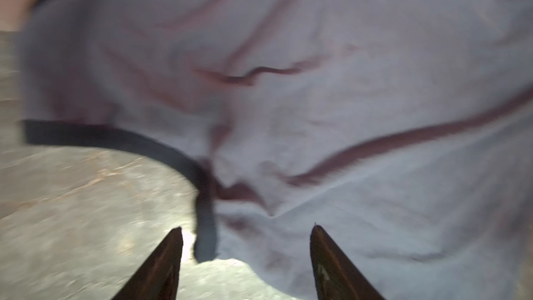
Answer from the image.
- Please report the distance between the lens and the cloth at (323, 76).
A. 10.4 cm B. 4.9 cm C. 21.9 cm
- C. 21.9 cm
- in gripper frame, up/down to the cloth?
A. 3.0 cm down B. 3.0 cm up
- B. 3.0 cm up
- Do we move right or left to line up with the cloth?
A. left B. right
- B. right
